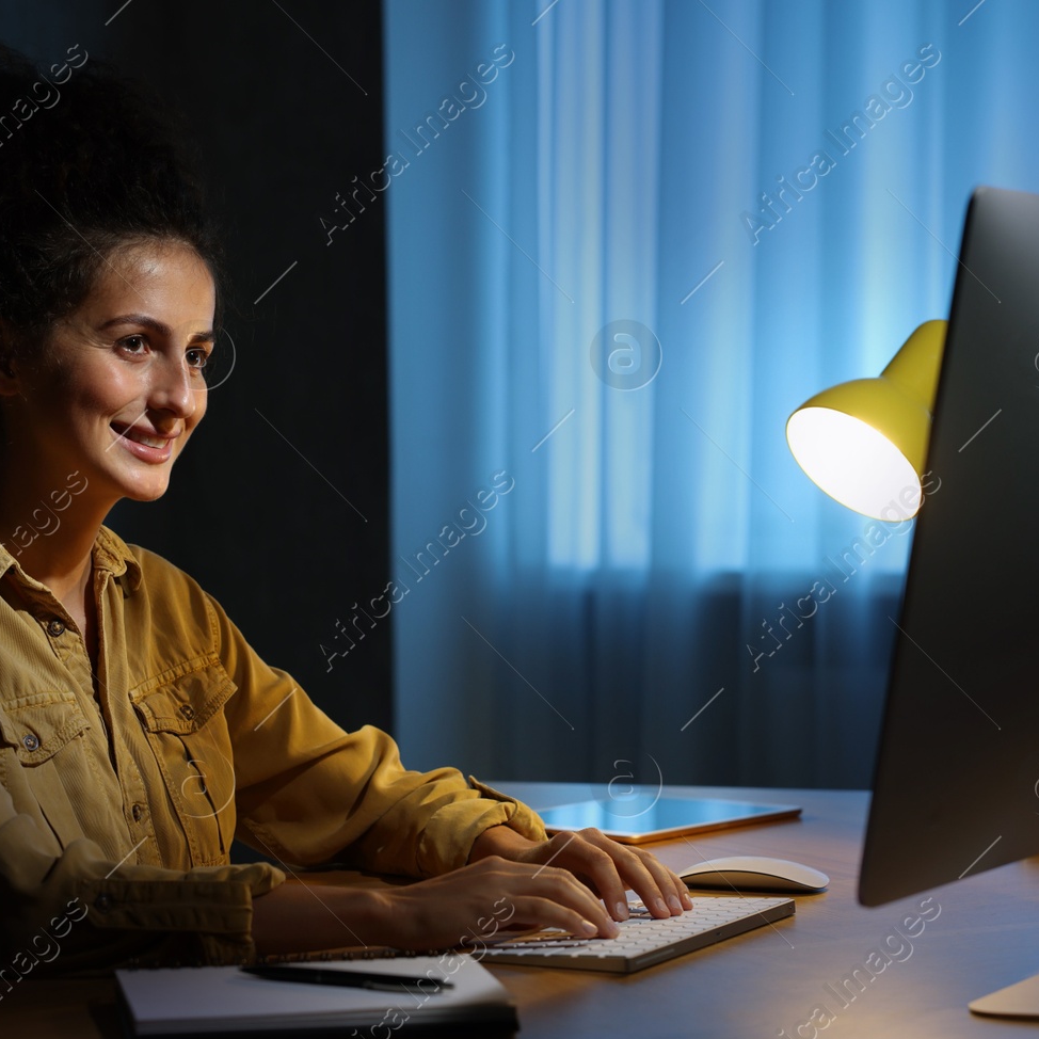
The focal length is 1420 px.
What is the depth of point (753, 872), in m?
1.139
